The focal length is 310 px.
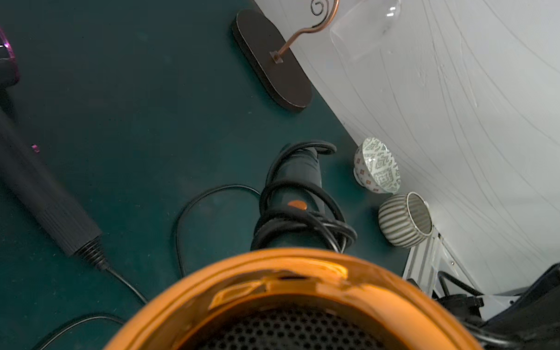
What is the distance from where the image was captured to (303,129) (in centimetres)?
61.0

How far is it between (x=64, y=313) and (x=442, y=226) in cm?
76.0

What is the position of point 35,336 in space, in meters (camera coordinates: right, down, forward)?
(-0.207, 0.128, 0.272)

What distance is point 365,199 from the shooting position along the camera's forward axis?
0.64 metres

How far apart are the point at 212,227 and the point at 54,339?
0.18m

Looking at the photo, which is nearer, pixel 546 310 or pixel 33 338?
pixel 546 310

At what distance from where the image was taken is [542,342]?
18.3 cm

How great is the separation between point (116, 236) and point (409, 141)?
61.3 cm

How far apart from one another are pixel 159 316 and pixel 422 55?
68.2 centimetres

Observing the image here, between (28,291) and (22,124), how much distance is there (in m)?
0.16

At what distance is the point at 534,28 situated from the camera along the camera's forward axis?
1.676 ft

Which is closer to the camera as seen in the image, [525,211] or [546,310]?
[546,310]

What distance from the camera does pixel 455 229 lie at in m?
0.74

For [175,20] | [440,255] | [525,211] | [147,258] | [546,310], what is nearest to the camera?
[546,310]

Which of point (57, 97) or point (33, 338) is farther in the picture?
point (57, 97)

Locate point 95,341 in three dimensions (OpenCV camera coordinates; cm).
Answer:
(-16.9, 14.4, 29.4)

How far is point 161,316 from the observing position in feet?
0.22

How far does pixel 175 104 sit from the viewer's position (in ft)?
1.49

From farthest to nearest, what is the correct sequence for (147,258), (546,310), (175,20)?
(175,20)
(147,258)
(546,310)

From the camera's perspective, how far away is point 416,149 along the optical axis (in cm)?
70.8

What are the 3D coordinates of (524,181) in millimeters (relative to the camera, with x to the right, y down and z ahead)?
(503, 13, 621)

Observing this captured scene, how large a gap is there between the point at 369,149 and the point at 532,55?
1.034 feet

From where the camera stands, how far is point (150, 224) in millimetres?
366
